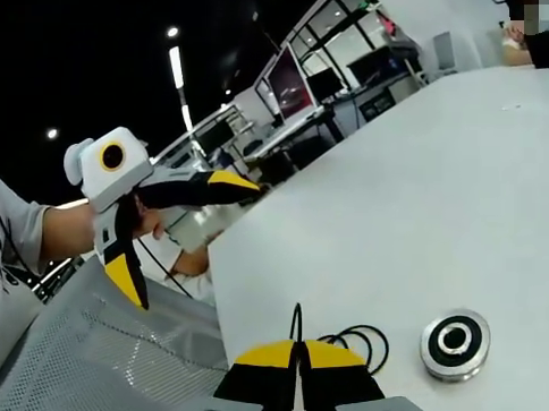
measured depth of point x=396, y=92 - 1.85 m
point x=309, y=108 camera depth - 0.69 m
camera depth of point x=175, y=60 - 2.34 m
